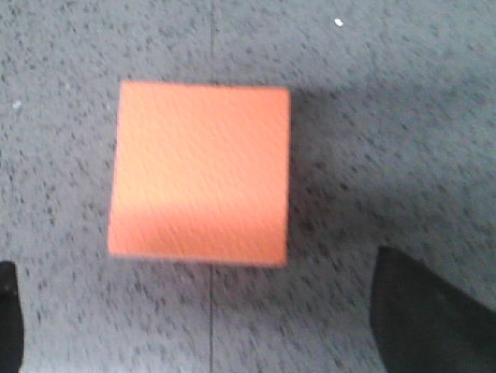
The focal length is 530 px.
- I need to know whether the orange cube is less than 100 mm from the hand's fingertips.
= Yes
